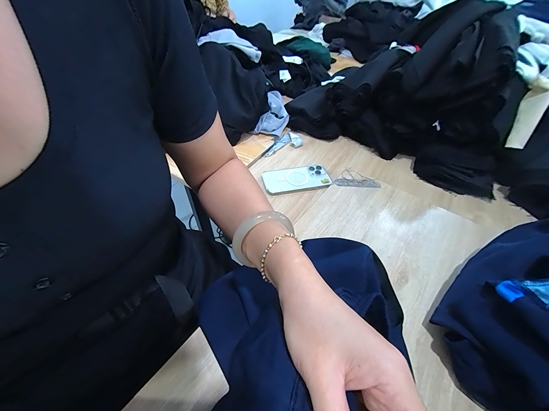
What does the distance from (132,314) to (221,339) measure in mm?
108

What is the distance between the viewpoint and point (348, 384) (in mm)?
140

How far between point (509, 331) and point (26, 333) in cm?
44.5

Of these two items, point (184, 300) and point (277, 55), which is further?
point (277, 55)

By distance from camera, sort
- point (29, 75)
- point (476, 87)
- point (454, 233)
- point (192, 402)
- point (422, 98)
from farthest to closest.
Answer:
point (422, 98) > point (476, 87) > point (454, 233) > point (192, 402) > point (29, 75)

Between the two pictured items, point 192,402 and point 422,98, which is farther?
point 422,98

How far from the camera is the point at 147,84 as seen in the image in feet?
0.598

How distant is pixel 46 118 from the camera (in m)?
0.140

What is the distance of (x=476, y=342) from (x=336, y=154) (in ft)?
1.659

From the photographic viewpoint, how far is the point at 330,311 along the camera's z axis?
0.524ft

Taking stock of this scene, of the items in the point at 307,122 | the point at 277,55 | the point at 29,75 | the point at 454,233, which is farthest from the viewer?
the point at 277,55

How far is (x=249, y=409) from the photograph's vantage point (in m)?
0.150

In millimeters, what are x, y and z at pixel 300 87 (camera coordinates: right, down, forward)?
(95, -441, 867)

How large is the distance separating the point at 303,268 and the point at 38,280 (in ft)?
0.621

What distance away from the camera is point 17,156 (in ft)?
0.455

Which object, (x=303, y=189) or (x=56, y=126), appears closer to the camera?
(x=56, y=126)

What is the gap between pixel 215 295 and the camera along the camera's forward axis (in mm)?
323

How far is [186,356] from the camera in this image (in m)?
0.285

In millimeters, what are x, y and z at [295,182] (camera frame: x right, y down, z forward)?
(50, -56, 557)

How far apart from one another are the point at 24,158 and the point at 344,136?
71.3 centimetres

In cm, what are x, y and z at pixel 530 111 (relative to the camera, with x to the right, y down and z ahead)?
(55.7, -20.4, 50.8)

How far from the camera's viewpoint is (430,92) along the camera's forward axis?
514 millimetres

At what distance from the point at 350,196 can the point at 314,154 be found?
0.220 metres
